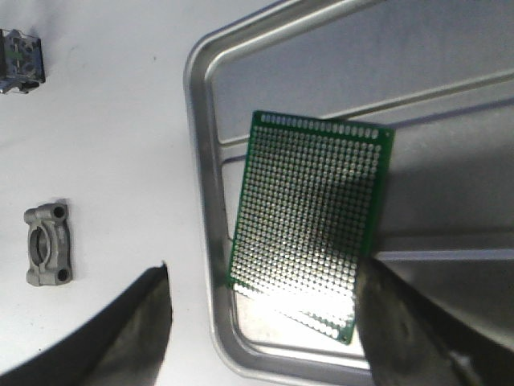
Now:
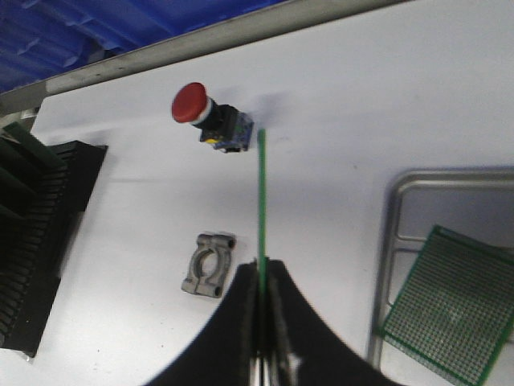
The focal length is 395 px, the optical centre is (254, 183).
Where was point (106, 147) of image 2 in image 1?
out of view
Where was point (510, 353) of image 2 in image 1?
hidden
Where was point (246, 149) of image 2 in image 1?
[43, 79]
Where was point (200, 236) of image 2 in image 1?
[26, 213]
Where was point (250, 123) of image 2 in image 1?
[36, 41]
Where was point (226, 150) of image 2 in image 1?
[21, 89]
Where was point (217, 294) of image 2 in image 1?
[62, 279]
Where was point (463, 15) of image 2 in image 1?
out of view
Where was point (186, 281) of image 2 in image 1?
[29, 272]
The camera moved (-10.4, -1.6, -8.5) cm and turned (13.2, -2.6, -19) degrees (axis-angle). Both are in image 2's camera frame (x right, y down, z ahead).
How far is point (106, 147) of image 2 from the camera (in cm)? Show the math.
Match in image 1: out of view, so can't triangulate
Depth by eye ≈ 53.1 cm
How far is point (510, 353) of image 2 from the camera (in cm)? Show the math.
Match in image 1: hidden, so can't triangulate
Depth by eye ≈ 20.9 cm
